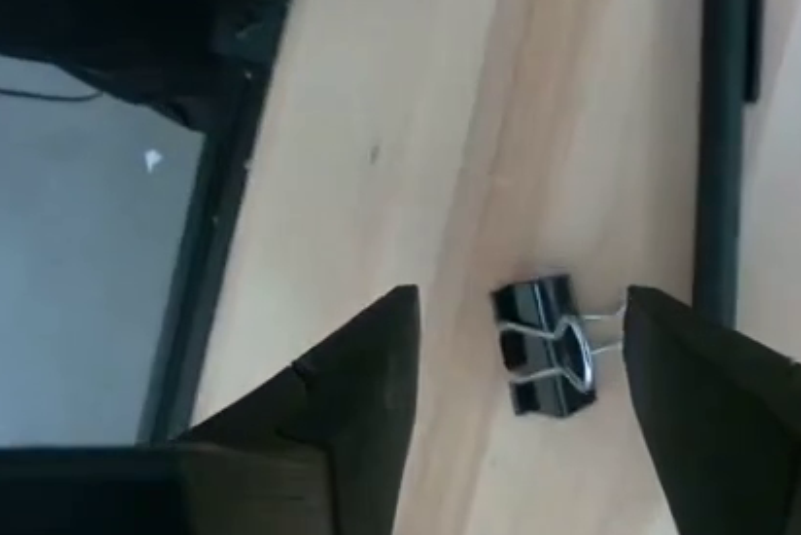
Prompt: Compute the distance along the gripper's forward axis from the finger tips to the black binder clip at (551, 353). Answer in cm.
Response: Approx. 3.7 cm.

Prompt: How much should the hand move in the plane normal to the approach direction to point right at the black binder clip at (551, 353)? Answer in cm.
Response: 0.9 cm right / 3.2 cm down.

